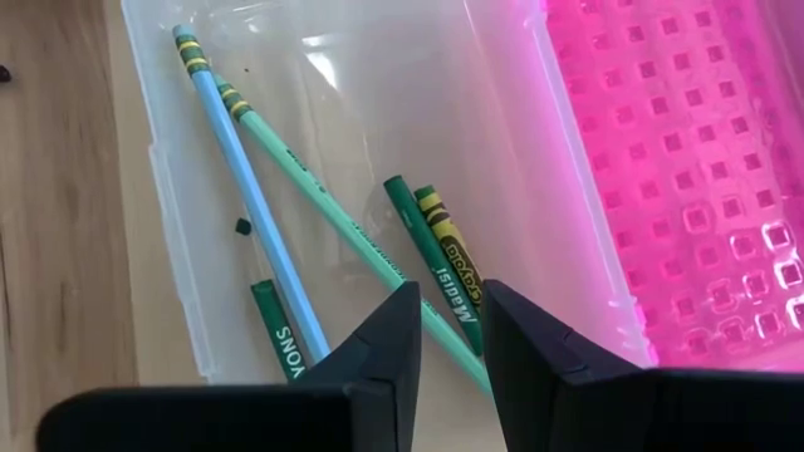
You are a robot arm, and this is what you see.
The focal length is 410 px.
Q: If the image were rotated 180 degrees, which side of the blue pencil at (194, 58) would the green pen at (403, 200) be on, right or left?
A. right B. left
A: B. left
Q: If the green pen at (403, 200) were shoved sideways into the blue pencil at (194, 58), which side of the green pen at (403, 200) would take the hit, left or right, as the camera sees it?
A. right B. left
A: B. left
